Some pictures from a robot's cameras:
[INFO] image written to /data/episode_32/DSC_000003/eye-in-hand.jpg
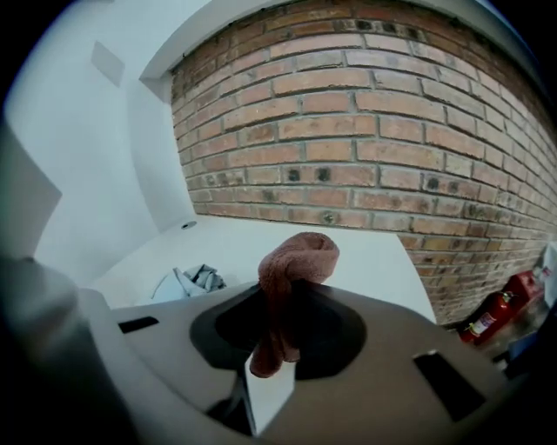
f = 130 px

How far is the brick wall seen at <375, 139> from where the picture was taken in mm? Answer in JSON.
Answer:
{"answer_mm": 236}
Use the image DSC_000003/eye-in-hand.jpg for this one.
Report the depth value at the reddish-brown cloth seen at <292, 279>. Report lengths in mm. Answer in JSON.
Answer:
{"answer_mm": 97}
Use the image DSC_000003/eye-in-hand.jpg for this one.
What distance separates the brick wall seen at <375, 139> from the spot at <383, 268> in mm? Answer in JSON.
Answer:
{"answer_mm": 288}
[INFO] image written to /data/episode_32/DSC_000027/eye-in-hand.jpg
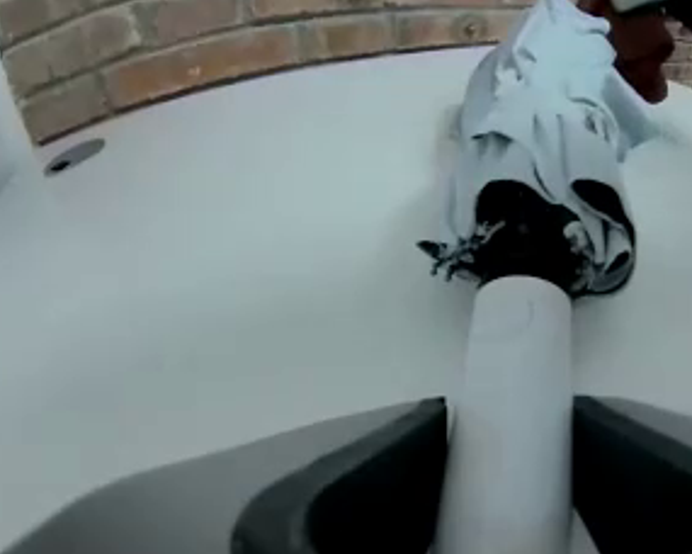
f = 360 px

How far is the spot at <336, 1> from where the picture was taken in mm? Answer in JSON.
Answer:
{"answer_mm": 414}
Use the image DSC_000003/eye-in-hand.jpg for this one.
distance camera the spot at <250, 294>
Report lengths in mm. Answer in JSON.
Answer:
{"answer_mm": 82}
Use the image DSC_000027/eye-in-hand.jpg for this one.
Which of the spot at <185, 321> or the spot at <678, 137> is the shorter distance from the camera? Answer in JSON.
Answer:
{"answer": "spot at <185, 321>"}
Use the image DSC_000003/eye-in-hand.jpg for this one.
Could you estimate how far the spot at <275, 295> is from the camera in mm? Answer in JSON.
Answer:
{"answer_mm": 92}
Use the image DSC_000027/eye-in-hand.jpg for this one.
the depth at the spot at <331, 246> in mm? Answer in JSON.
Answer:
{"answer_mm": 203}
